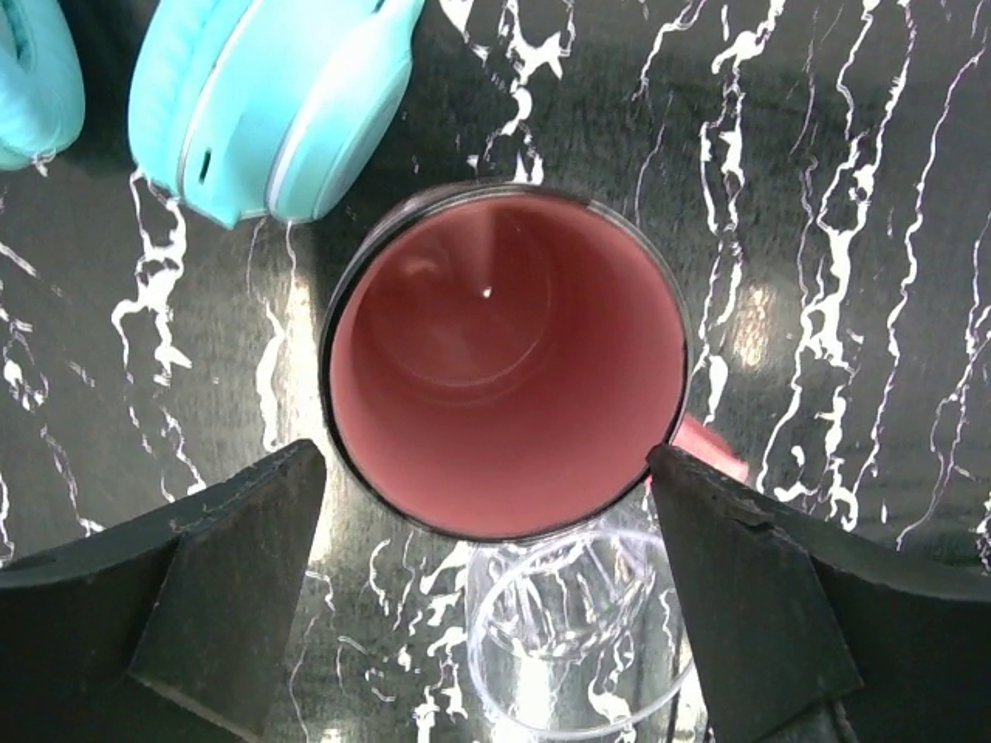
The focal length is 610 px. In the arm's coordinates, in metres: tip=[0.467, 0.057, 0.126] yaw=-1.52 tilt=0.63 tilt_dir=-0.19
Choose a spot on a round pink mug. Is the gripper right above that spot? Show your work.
Round pink mug: pixel (504, 372)
Going straight down, the gripper lands at: (448, 359)
Error right in the image ≈ 0.024 m
Error up in the image ≈ -0.005 m
Image right, in the arm's axes = (cos(yaw), sin(yaw)) = (cos(-1.52), sin(-1.52)) = (0.051, -0.999)
Image up, in the arm's axes = (-sin(yaw), cos(yaw)) = (0.999, 0.051)
Move = error right × image right + error up × image up = 0.024 × (0.051, -0.999) + (-0.005) × (0.999, 0.051) = (-0.004, -0.024) m
Target = tip + move = (0.467, 0.057) + (-0.004, -0.024) = (0.463, 0.033) m
Distance to move = √((-0.004)² + (-0.024)²) = 0.024 m
Lined up (within 0.02 m)? 0.024 ≥ 0.02, so no
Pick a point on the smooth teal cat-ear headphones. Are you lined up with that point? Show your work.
Smooth teal cat-ear headphones: pixel (264, 92)
Going straight down, the gripper lands at: (448, 359)
Error right in the image ≈ -0.053 m
Error up in the image ≈ 0.087 m
Image right, in the arm's axes = (cos(yaw), sin(yaw)) = (cos(-1.52), sin(-1.52)) = (0.051, -0.999)
Image up, in the arm's axes = (-sin(yaw), cos(yaw)) = (0.999, 0.051)
Move = error right × image right + error up × image up = -0.053 × (0.051, -0.999) + 0.087 × (0.999, 0.051) = (0.084, 0.057) m
Target = tip + move = (0.467, 0.057) + (0.084, 0.057) = (0.551, 0.114) m
Distance to move = √(0.084² + 0.057²) = 0.102 m
Lined up (within 0.02 m)? 0.102 ≥ 0.02, so no
